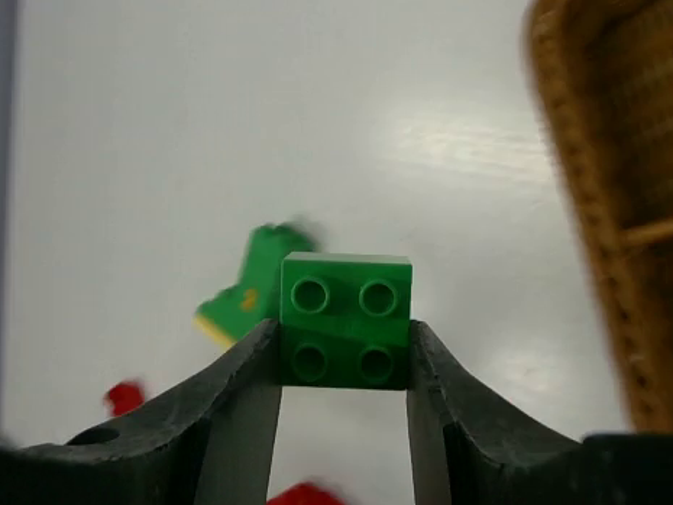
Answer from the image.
The distance between the lens and the green four-stud lego at 345,320 is 0.135 m.
The spot at pixel 644,128 appears at a camera distance of 0.266 m.
The additional distance from the camera to the spot at pixel 117,220, beyond the spot at pixel 265,13, is 0.150 m.
Seen from the camera, the spot at pixel 491,316 lies at a depth of 0.334 m.
Seen from the camera, the spot at pixel 15,35 lies further off than the spot at pixel 337,332 by about 0.536 m.
